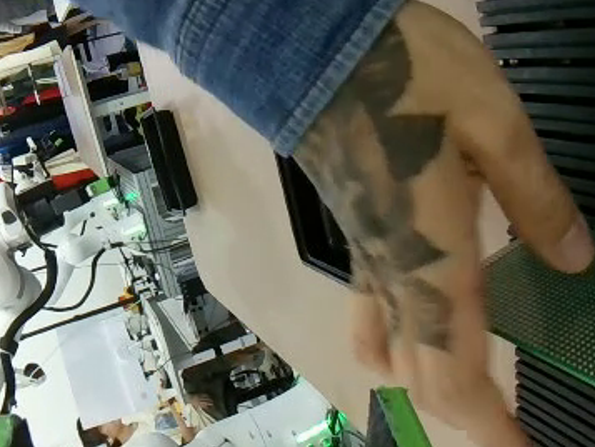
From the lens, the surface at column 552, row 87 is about 24.7 centimetres away.
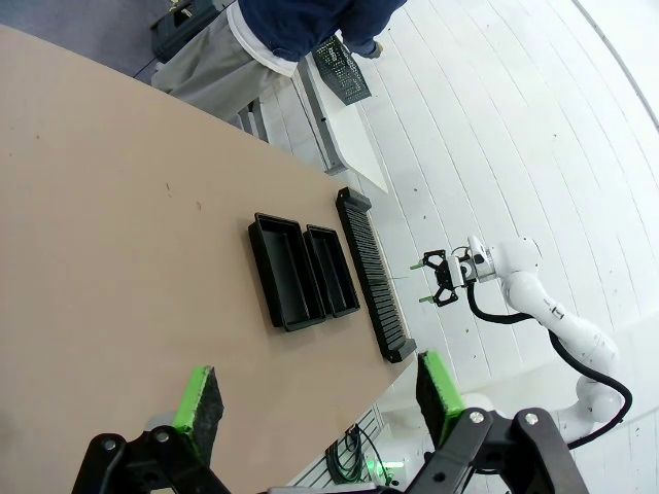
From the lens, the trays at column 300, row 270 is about 66.8 centimetres away.
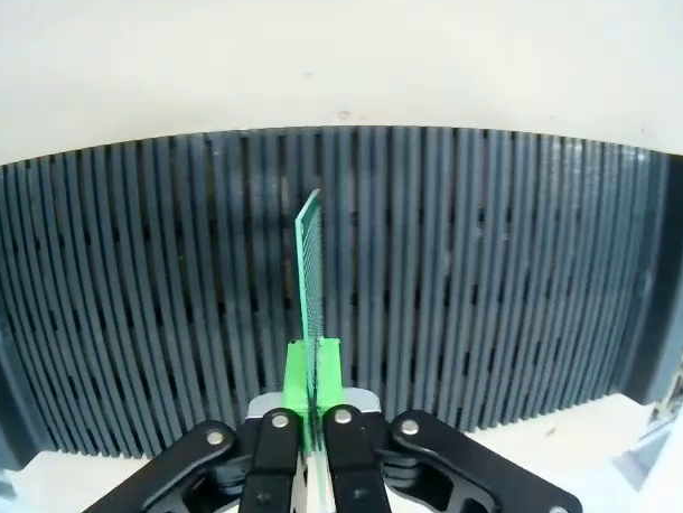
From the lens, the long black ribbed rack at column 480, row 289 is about 20.4 centimetres away.
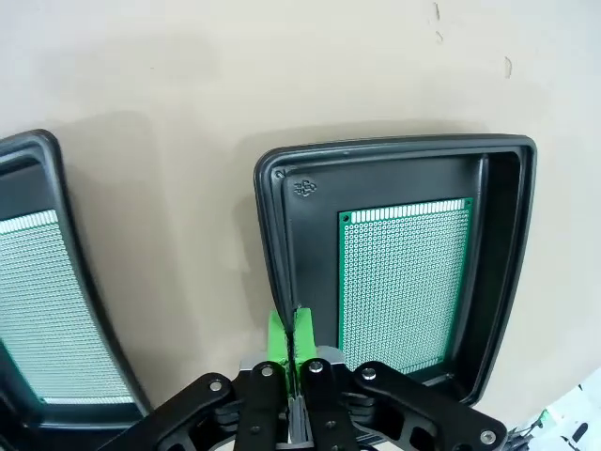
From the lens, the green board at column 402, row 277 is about 16.5 centimetres away.
